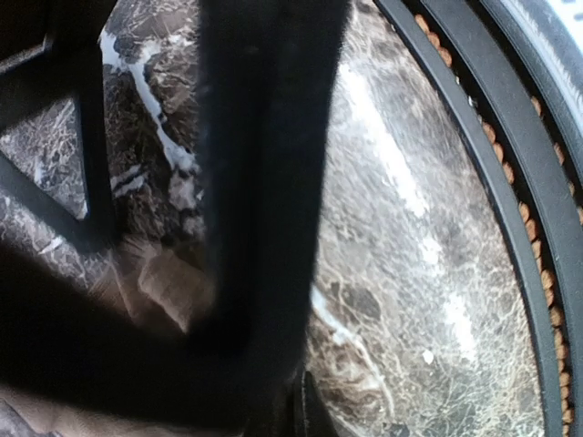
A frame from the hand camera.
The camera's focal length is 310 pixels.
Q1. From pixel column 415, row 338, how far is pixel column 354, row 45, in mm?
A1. 105

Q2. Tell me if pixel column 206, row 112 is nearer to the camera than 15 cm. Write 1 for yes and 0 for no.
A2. 1

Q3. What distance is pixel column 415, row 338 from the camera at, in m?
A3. 0.094

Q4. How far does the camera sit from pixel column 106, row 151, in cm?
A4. 10.4

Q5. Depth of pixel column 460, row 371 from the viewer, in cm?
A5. 9.1

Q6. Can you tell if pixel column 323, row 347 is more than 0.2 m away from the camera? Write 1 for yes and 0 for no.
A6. 0

